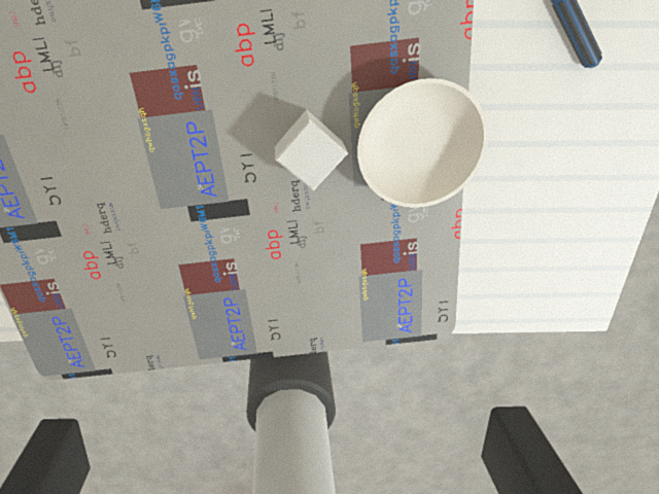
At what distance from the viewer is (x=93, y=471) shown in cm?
183.1

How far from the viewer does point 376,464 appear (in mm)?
1948

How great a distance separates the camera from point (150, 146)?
0.359 metres

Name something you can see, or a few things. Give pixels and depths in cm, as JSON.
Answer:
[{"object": "bowl", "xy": [422, 142], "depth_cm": 37.6}, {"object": "cube", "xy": [310, 150], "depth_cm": 33.6}]

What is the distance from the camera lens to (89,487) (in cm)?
186.9

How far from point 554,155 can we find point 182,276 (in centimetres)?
32.6

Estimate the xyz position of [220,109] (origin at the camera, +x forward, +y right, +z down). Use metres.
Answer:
(0.352, -0.082, -0.103)

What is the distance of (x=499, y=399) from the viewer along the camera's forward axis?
1838mm

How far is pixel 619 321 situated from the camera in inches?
67.48

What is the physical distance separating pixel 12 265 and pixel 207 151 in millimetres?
201

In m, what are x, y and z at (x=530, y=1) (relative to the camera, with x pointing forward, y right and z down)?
(0.342, 0.139, -0.171)

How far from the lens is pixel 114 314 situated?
0.424 metres

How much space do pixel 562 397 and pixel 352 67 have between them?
187.1 cm

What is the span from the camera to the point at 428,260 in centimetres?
43.0

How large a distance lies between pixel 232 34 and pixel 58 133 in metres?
0.152
